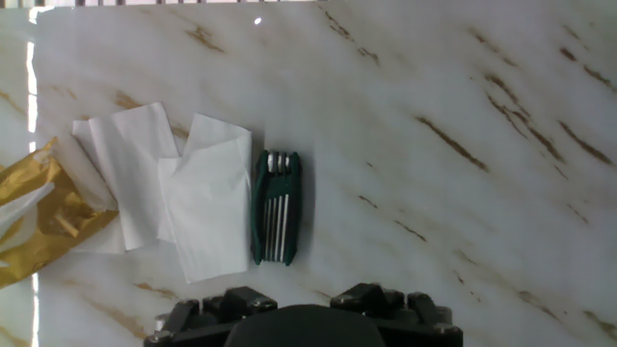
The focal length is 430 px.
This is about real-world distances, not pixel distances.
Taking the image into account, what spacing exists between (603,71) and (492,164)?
0.462 feet

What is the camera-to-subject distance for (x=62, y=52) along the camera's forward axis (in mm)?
428

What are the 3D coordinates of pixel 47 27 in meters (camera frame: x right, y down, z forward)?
(-0.257, -0.139, 0.427)

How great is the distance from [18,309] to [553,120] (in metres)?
0.565

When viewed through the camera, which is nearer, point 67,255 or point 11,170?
point 11,170

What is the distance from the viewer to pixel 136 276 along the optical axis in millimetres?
436

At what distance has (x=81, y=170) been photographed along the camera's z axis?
0.410 meters

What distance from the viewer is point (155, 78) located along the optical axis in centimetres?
42.9

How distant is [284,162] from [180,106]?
0.118 meters

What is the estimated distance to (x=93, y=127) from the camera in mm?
419

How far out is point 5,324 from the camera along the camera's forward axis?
17.22 inches

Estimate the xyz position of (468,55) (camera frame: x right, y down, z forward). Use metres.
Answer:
(0.153, -0.112, 0.428)

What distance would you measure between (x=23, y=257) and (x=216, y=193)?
6.95 inches

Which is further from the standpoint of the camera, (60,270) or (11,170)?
(60,270)

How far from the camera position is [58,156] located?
39.9cm

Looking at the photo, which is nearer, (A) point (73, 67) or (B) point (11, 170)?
(B) point (11, 170)

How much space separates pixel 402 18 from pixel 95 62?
303 millimetres

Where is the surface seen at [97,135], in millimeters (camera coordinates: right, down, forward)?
(-205, -33, 421)

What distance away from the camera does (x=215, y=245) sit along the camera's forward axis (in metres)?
0.436

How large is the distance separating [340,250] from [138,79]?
26.1 cm

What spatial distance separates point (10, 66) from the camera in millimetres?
428
